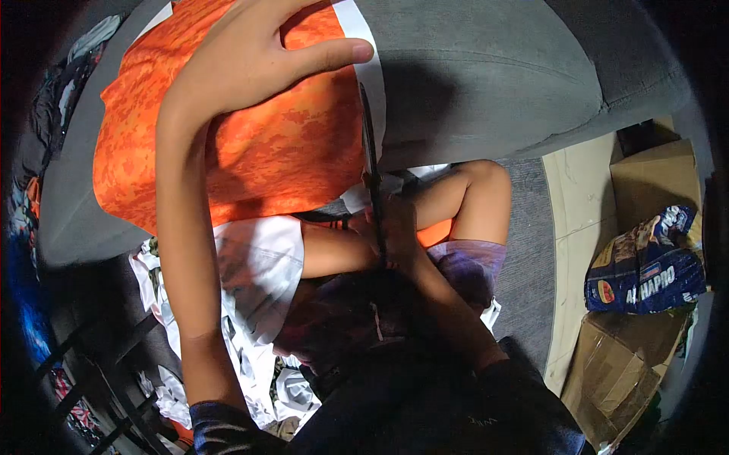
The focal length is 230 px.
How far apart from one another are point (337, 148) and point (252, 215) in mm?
234

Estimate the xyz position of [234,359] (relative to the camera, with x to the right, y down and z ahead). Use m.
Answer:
(-0.314, 0.307, 0.437)

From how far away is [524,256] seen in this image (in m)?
0.54

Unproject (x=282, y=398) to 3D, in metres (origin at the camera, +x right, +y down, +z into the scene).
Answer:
(-0.200, 0.404, 0.435)

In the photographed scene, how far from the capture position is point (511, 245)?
0.53m

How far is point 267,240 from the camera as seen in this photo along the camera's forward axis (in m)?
0.37

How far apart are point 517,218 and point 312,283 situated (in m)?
0.54

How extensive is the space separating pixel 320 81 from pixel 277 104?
0.03 meters

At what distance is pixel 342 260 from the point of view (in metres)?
0.42

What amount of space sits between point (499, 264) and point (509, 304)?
235 millimetres

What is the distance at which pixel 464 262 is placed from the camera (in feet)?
1.33

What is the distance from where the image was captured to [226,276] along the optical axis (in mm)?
339

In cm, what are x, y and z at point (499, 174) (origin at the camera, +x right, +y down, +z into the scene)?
(27.3, -11.7, 40.5)

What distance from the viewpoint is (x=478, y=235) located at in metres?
0.41

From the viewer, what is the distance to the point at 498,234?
40.4 cm

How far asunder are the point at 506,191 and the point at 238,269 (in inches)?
20.57

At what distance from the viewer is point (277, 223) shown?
37.9 cm
